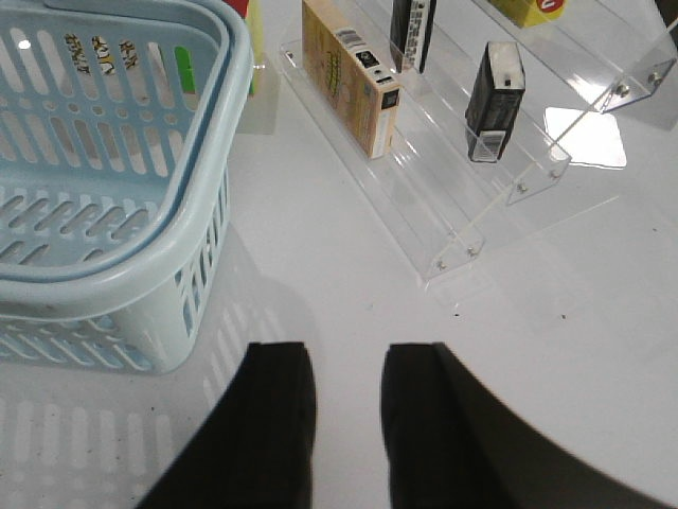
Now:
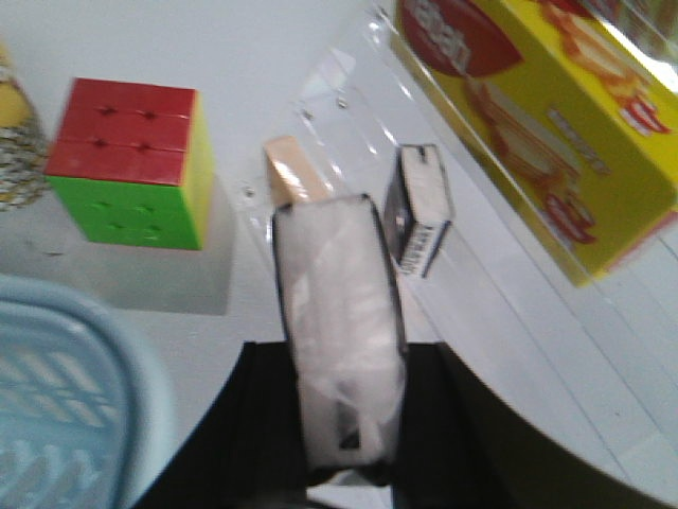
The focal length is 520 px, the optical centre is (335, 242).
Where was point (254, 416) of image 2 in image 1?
on the gripper
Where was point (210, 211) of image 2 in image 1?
[259, 72]
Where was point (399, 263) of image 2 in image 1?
[404, 55]
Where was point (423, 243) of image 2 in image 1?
[418, 26]
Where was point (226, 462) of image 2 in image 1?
on the gripper
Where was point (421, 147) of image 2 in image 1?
out of view
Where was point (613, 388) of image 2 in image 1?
[581, 175]
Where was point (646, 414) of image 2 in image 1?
[609, 190]
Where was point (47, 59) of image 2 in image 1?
out of view
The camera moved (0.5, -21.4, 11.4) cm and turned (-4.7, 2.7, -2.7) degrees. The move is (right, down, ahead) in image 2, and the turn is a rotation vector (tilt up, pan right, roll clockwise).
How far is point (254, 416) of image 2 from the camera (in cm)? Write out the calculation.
Match in image 1: it moves with the camera, so can't triangulate
Depth ≈ 9.2 cm
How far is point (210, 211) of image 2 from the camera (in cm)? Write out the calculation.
Match in image 1: (259, 72)
Lens distortion: small
With the camera's turn undone = (259, 72) rotated by (4.7, -2.7, 2.7) degrees = (240, 18)
Parallax in y = 18 − 211 = -193 px
Pixels from centre = 18 − 242 = -224 px
Depth = (focal length × move down − pixels from centre × move ahead) ÷ parallax = (520 × (-21.4) − (-224) × 11.4) ÷ (-193) = (-11128 − (-2553.6)) ÷ (-193) = -8574.4 ÷ (-193) = 44.4 cm
